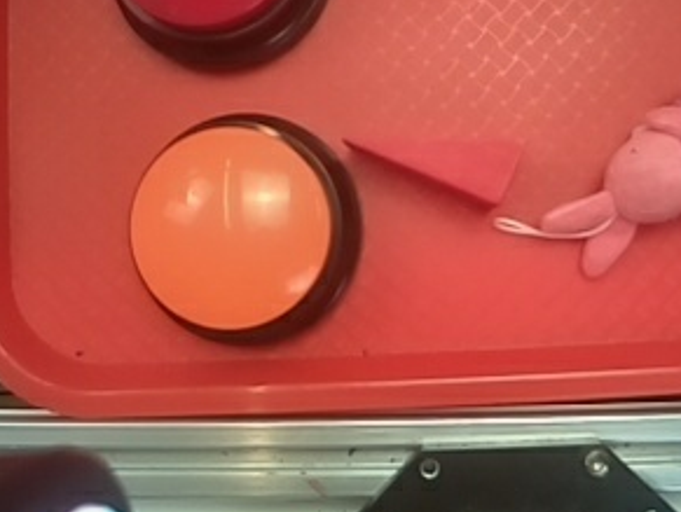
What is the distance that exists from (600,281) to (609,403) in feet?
0.151

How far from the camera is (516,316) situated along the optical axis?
0.943 ft

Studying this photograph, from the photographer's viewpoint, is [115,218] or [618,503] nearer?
[618,503]

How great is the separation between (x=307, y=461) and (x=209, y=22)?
0.542 feet

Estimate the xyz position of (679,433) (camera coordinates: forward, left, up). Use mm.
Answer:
(278, -126, -67)

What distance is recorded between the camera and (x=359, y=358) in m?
0.294

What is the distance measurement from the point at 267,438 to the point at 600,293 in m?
0.136

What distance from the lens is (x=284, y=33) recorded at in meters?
0.293

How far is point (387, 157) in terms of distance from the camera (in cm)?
27.3

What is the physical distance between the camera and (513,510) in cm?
25.4

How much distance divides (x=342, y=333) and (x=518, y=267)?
7.1 cm

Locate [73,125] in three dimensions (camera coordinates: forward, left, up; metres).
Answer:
(0.310, 0.104, 0.051)

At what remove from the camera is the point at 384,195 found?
0.294 m

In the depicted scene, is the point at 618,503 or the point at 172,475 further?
the point at 172,475

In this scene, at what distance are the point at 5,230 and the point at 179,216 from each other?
0.274ft

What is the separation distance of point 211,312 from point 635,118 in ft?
0.565

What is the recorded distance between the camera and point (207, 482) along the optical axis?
299mm

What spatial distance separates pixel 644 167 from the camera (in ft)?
0.842

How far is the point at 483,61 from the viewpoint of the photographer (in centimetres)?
29.1

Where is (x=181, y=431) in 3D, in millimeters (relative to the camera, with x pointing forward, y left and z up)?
(300, 60, -66)
